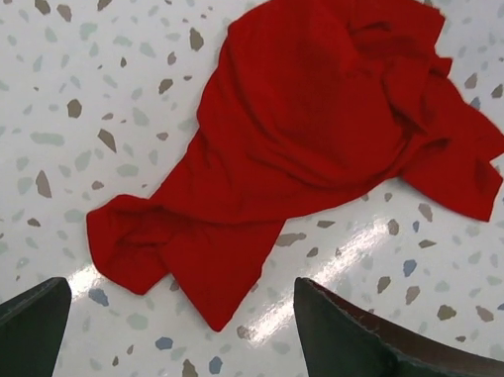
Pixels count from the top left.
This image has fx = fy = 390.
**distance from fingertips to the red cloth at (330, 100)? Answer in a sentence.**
The Euclidean distance from the gripper fingertips to the red cloth is 25.8 cm.

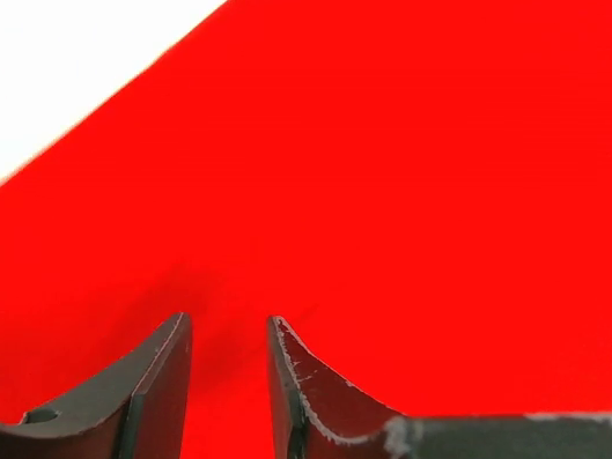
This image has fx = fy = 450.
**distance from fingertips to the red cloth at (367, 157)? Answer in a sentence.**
The Euclidean distance from the gripper fingertips to the red cloth is 9.9 cm.

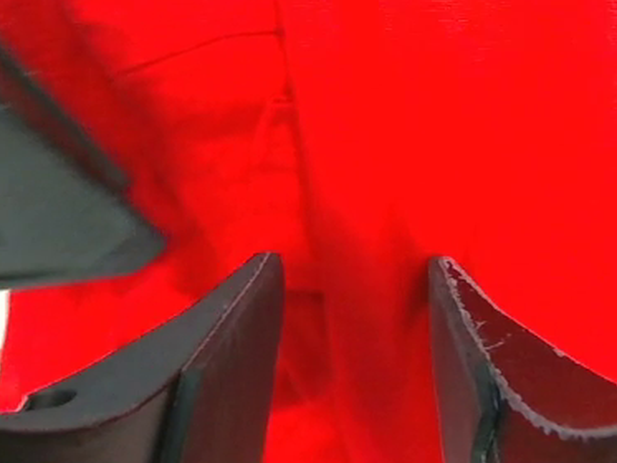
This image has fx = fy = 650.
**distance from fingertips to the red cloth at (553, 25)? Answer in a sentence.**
The Euclidean distance from the gripper fingertips to the red cloth is 7.3 cm.

